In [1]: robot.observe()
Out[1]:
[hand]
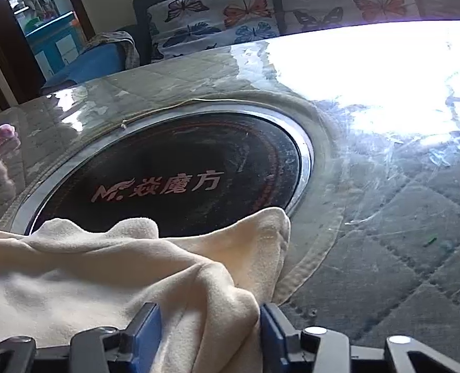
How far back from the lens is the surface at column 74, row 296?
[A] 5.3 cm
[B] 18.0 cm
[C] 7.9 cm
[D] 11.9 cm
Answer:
B
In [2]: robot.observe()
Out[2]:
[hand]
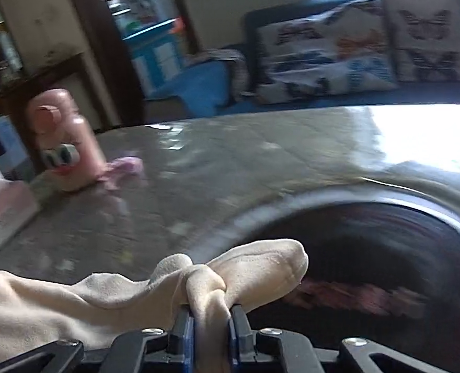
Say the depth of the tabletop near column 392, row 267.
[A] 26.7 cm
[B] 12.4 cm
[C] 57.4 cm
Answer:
A
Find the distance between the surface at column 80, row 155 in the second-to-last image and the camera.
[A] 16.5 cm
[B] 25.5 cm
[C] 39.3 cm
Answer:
C
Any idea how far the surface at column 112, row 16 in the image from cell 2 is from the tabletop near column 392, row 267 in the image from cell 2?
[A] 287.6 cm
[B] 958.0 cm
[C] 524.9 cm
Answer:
A
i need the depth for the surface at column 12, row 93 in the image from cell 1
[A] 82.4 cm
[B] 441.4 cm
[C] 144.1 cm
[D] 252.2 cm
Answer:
D
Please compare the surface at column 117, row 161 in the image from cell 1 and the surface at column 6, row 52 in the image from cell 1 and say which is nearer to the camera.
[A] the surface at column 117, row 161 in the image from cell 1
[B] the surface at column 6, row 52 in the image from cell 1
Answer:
A
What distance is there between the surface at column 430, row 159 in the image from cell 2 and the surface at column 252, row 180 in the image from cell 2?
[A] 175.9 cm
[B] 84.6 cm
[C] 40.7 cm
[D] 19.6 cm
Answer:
D
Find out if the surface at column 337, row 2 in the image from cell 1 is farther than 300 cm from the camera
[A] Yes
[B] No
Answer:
B
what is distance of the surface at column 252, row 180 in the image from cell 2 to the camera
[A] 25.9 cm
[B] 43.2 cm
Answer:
B
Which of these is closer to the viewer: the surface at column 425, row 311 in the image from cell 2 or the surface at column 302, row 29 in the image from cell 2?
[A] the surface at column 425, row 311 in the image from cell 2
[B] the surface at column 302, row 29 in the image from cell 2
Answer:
A
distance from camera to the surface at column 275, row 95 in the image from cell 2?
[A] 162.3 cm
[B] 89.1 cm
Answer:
A
